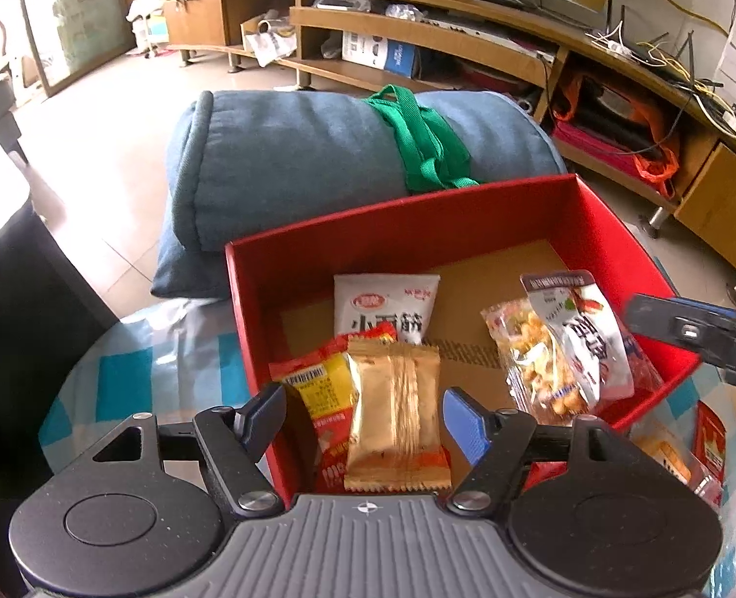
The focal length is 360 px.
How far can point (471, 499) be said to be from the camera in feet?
0.194

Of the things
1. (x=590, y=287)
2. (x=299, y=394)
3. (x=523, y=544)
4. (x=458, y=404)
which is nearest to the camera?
(x=523, y=544)

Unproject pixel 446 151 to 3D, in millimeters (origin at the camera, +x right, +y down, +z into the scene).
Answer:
(68, -129, 294)

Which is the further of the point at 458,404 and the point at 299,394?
the point at 299,394

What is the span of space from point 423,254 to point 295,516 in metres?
0.231

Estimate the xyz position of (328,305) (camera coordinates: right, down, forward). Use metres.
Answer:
(-0.029, 0.004, 0.260)

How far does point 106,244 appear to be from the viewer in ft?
2.167

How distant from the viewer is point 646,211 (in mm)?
777

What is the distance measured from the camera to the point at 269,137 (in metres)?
0.233

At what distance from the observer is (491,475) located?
0.220ft

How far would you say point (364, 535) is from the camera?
0.168 ft

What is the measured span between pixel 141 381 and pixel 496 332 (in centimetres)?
25.3

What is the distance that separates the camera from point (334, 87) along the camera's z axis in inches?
39.12

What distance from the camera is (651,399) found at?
0.502 ft

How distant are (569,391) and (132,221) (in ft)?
2.849

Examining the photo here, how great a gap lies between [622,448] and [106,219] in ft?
3.216

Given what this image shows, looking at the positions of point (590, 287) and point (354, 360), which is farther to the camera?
point (590, 287)

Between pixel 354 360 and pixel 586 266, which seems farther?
pixel 586 266

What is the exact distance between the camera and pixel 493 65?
24.67 inches

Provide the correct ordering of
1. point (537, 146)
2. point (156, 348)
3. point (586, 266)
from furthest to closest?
point (537, 146)
point (586, 266)
point (156, 348)

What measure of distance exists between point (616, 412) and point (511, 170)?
0.222m

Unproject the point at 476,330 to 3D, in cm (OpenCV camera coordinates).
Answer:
(7.8, 2.2, 25.3)

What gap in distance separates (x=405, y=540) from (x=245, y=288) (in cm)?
17.7
